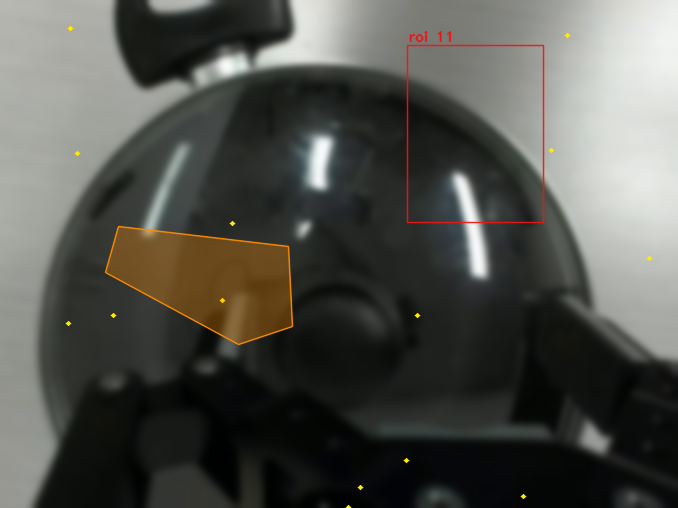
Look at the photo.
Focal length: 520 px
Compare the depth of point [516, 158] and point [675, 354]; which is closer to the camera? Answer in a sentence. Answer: Looking at point [516, 158] and point [675, 354], the camera sits closer to point [516, 158].
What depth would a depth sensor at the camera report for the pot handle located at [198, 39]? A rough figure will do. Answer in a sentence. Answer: Seen from the camera, the pot handle located at [198, 39] lies at a depth of 9 in.
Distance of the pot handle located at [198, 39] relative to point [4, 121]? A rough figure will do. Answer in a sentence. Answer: The straight-line distance between point [4, 121] and the pot handle located at [198, 39] is 7 in.
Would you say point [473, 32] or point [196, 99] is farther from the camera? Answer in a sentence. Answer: In terms of distance to the camera, between point [473, 32] and point [196, 99] the larger belongs to point [473, 32].
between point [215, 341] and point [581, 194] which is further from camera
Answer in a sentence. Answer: Of point [215, 341] and point [581, 194], the one farther from the camera is point [581, 194].
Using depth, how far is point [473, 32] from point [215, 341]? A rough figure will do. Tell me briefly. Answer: The Euclidean distance from point [473, 32] to point [215, 341] measures 13 in.
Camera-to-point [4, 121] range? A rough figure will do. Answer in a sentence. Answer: Relative to the camera, point [4, 121] sits at a depth of 13 in.
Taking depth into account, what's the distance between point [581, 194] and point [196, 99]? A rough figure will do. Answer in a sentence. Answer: The actual distance between point [581, 194] and point [196, 99] is close to 11 in.
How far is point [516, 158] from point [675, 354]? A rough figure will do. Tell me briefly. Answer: The distance from point [516, 158] to point [675, 354] is 9 in.
